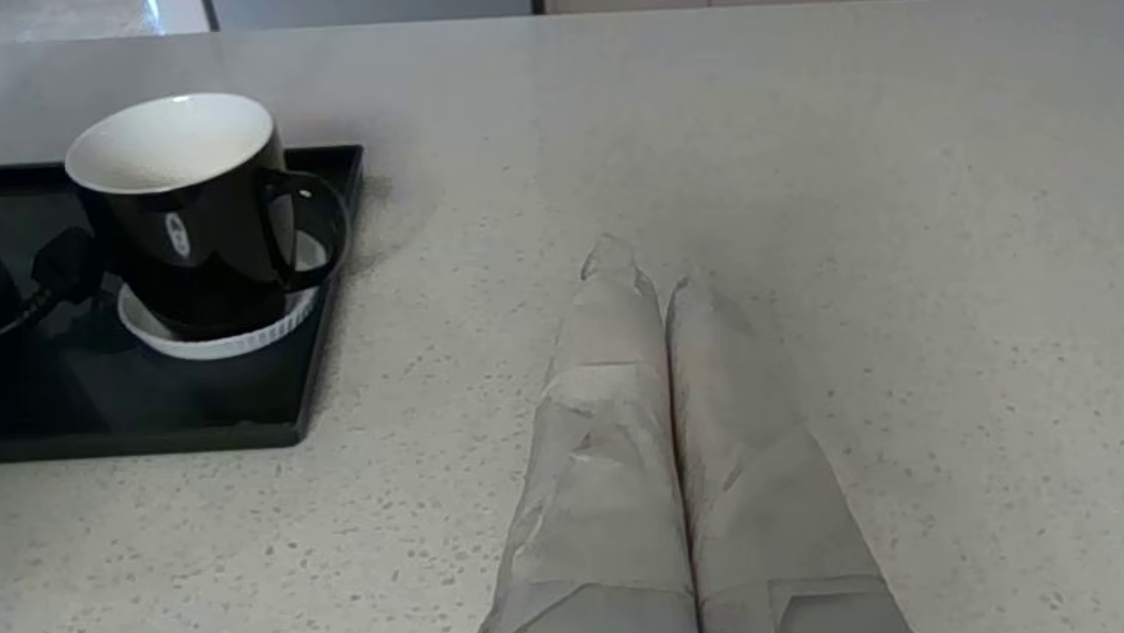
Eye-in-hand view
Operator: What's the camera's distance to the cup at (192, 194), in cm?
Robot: 39.9 cm
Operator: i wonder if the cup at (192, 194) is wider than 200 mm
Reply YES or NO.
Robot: NO
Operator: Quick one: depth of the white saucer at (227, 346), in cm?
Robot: 44.3 cm
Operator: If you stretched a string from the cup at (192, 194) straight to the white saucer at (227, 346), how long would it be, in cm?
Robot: 7.5 cm
